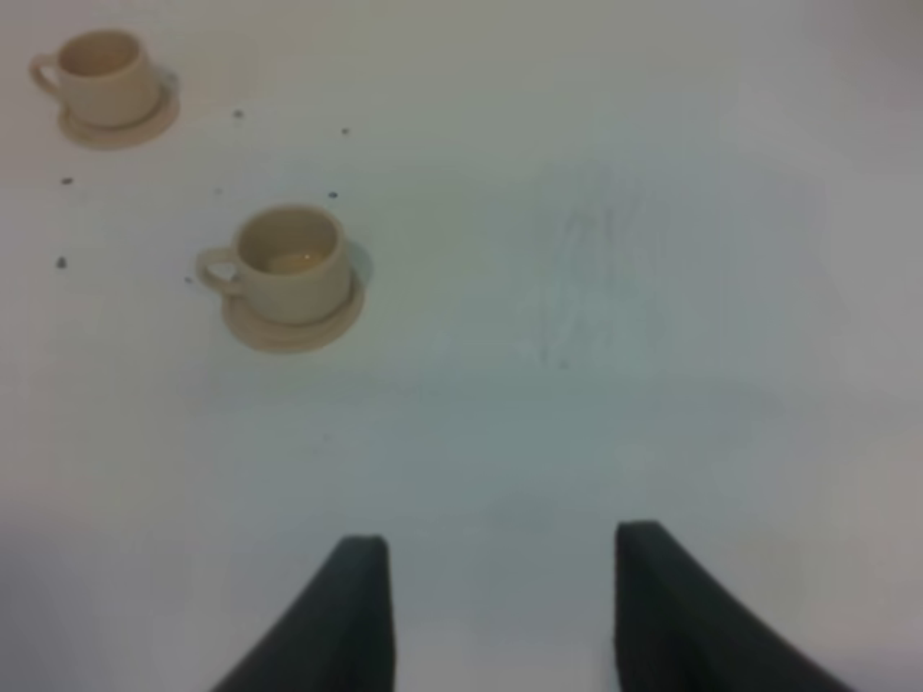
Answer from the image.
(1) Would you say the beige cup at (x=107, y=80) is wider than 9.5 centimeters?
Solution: No.
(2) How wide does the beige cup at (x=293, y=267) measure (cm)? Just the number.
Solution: 5.6
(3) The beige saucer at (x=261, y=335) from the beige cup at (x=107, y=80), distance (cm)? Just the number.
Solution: 20.7
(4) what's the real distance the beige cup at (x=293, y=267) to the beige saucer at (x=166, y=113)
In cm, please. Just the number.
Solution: 20.1
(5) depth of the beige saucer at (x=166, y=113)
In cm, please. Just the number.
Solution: 57.4
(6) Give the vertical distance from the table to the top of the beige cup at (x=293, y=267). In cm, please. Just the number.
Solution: 5.3
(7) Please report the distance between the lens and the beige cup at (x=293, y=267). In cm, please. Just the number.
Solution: 44.7
